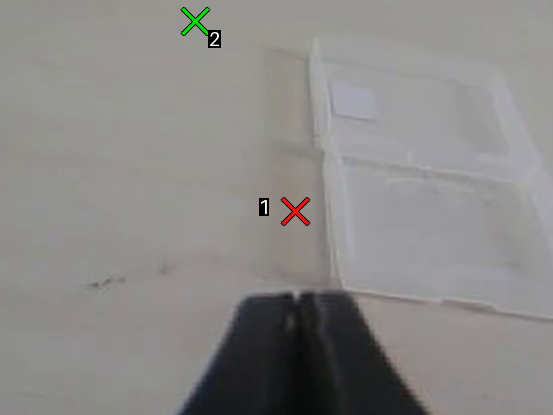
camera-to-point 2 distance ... 55.5 centimeters.
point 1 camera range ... 44.2 centimeters.
